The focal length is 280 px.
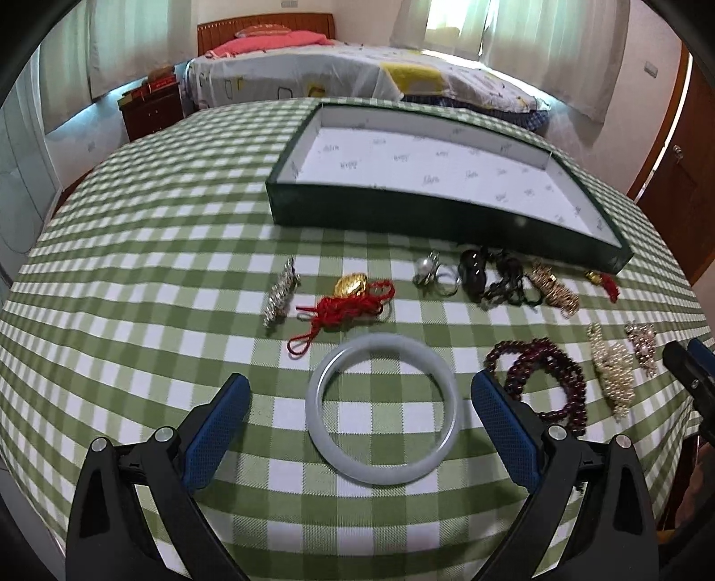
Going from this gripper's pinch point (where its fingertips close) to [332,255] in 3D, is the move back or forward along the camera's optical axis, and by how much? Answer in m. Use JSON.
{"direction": "forward", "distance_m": 0.036}

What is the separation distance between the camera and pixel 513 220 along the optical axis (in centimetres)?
16.2

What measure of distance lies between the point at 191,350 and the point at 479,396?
140mm

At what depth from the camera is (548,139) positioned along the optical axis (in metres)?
1.22

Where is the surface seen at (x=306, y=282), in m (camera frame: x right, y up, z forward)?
(-0.031, 0.009, 0.153)

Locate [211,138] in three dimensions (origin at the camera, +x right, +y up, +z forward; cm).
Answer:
(-20.2, 21.6, 28.0)

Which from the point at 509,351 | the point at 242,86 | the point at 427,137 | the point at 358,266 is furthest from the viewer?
the point at 242,86

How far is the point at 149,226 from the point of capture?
0.571ft

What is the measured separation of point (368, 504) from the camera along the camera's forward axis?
9.0 cm

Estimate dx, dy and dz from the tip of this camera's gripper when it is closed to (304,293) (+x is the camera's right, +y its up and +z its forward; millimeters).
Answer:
(-31, 38, 18)

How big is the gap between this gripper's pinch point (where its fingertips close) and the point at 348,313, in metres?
0.03

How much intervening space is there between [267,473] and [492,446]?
0.10 m

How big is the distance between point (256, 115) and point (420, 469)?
0.46 m

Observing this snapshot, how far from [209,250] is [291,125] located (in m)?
0.24

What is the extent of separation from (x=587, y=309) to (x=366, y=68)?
0.64m

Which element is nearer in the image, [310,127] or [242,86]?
[310,127]

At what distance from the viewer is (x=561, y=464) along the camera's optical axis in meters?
0.05

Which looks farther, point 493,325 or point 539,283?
point 539,283

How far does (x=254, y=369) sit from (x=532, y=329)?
0.16 metres

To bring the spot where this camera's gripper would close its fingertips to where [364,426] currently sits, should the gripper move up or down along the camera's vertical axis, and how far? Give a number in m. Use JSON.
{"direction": "down", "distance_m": 0.021}

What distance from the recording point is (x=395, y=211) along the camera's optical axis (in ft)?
0.54

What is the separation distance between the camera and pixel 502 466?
100 mm

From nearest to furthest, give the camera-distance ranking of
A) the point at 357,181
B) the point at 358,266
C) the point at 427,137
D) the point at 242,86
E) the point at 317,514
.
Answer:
the point at 317,514 < the point at 358,266 < the point at 357,181 < the point at 427,137 < the point at 242,86

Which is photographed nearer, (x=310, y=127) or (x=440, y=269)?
(x=440, y=269)

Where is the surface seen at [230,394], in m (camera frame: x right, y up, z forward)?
(-0.051, -0.037, 0.094)

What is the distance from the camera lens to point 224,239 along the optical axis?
169mm

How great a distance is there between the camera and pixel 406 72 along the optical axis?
47.8 centimetres
